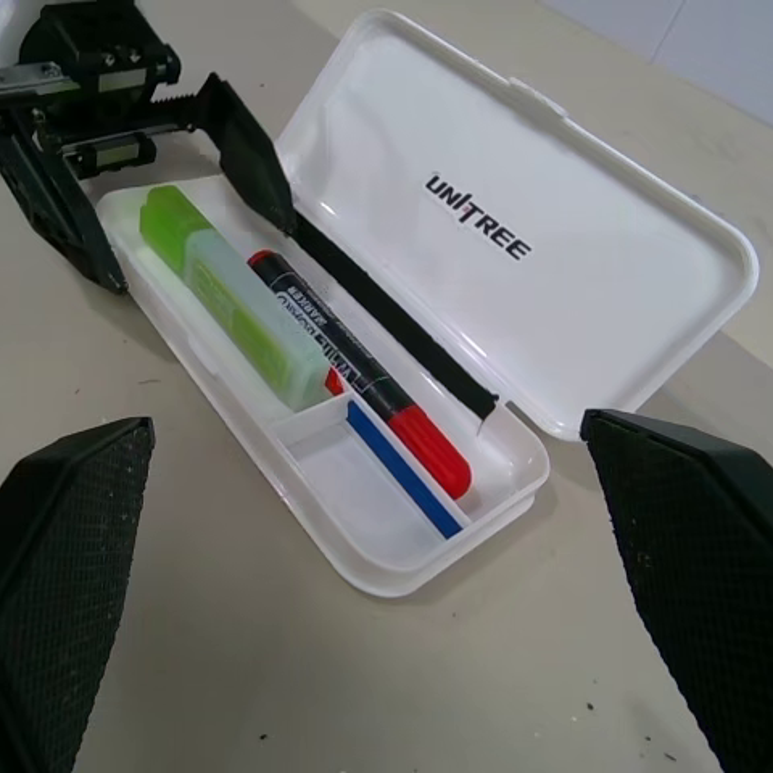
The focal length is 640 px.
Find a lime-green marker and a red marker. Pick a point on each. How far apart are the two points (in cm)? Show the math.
Lime-green marker: pixel (287, 358), depth ≈ 23.2 cm
Red marker: pixel (369, 379), depth ≈ 24.6 cm
Offset in the image plane ≈ 3.2 cm
Depth offset = 24.6 - 23.2 = 1.4 cm
Total distance = √(offset in the image plane² + depth offset²) = √(3.2² + 1.4²) = 3.5 cm
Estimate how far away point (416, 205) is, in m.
0.291
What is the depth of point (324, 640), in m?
0.183
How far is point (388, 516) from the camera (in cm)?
21.5
